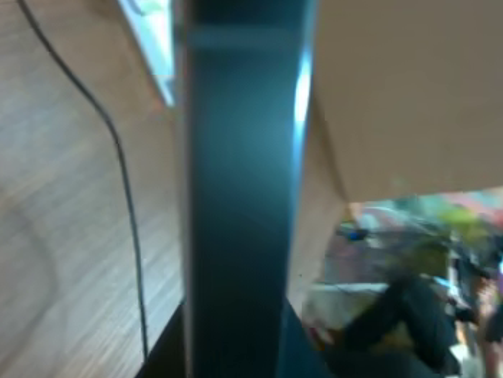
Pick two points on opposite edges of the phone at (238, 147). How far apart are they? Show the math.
Real span ≈ 1.2 cm
Edge pixels: (187, 144), (301, 152)
Span in pixels = √((301 - 187)² + (152 - 144)²) = 114 px
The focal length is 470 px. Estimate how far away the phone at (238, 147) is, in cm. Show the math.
Depth = focal length · real span / span in pixels = 470 · 1.2 / 114 = 4.9 cm
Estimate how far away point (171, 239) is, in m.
0.48
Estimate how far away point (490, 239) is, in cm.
229.8
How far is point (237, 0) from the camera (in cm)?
4.4
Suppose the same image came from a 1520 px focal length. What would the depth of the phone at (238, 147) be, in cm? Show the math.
Depth = focal length · real span / span in pixels = 1520 · 1.2 / 114 = 16.0 cm
